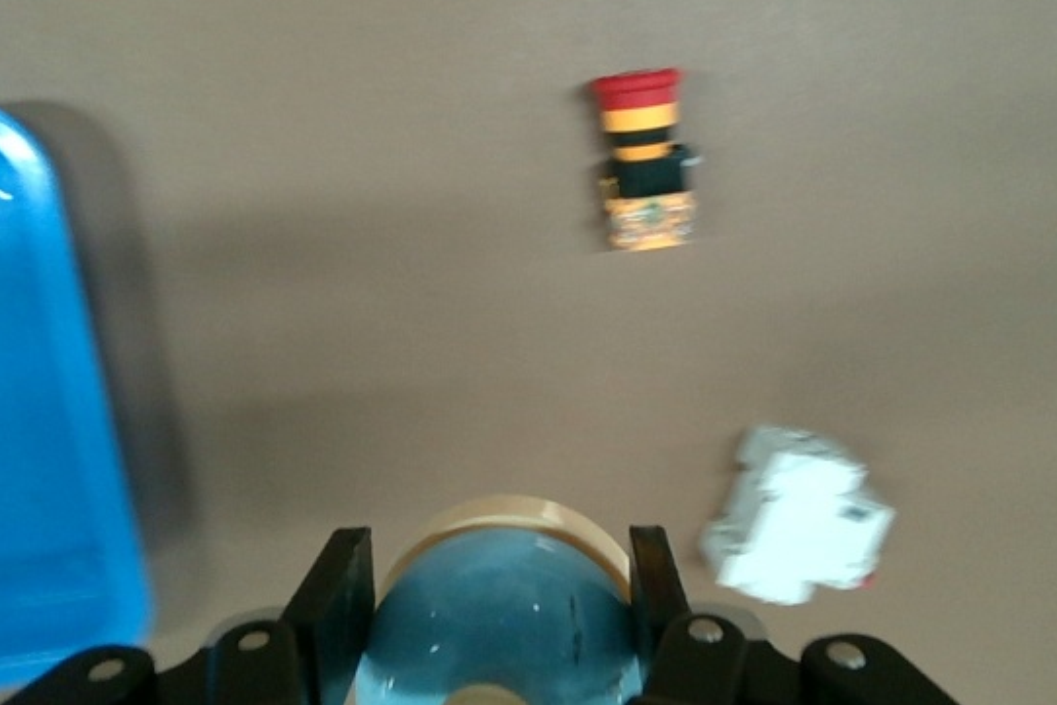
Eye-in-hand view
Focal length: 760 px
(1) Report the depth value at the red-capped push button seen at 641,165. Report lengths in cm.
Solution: 32.7 cm.
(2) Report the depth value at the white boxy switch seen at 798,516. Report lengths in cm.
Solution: 36.1 cm.
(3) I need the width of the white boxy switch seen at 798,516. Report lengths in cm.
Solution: 7.6 cm.
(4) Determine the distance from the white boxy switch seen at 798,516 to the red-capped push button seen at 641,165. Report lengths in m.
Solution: 0.184 m.
